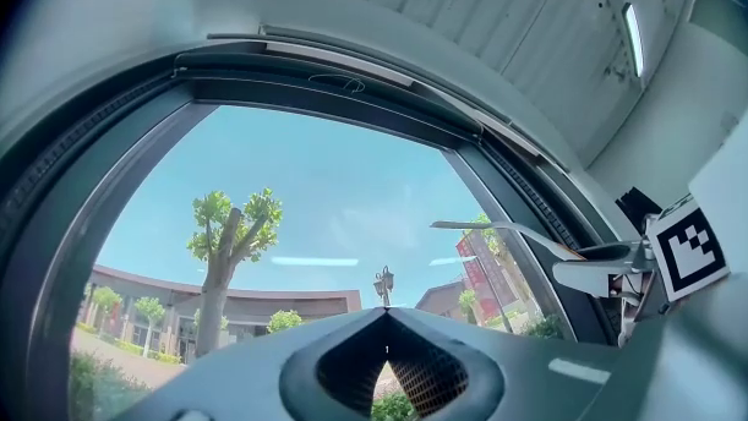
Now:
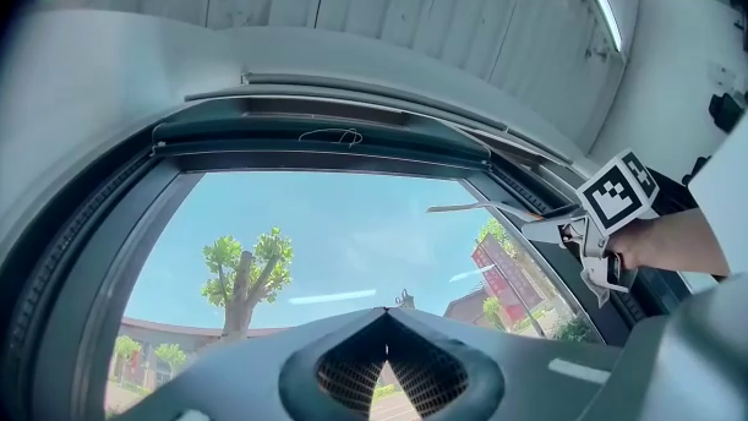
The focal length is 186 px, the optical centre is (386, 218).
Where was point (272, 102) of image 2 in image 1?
[285, 56]
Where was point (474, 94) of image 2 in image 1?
[484, 83]
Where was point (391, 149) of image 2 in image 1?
[390, 104]
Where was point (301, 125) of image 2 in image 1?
[314, 69]
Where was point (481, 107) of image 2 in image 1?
[489, 96]
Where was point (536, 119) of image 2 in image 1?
[542, 121]
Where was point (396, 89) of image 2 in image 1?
[408, 63]
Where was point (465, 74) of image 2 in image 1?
[480, 62]
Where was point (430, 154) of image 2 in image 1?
[425, 116]
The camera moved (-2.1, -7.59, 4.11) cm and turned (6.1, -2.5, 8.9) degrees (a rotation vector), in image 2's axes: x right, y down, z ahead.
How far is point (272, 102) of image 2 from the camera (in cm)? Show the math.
In image 1: (285, 56)
Lens distortion: too large to triangulate
Depth: about 77.8 cm
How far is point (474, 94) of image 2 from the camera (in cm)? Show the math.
In image 1: (484, 83)
Lens distortion: too large to triangulate
Depth: about 119.2 cm
